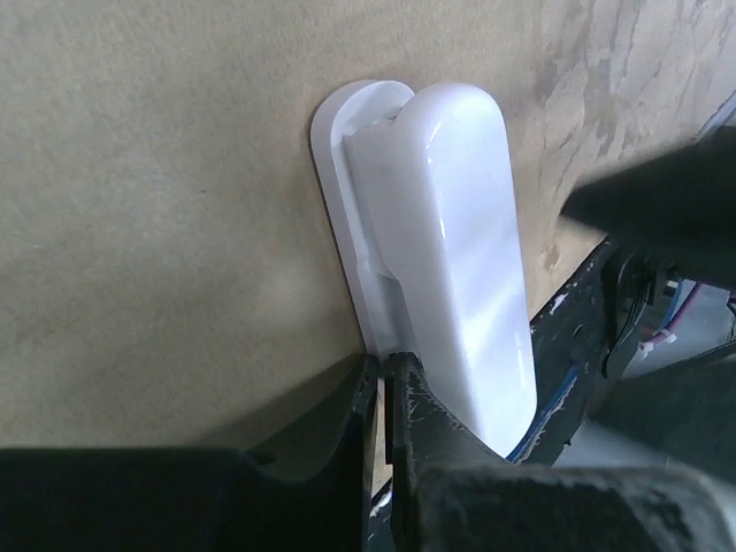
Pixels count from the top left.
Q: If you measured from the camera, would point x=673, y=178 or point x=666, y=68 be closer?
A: Point x=673, y=178.
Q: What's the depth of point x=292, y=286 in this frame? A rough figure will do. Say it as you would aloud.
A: One hundred twenty-six millimetres.
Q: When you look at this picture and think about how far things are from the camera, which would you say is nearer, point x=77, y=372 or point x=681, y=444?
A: Point x=681, y=444.
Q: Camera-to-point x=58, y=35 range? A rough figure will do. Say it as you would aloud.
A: Eighty-one millimetres.
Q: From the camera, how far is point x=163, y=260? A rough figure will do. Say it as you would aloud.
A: One hundred two millimetres.
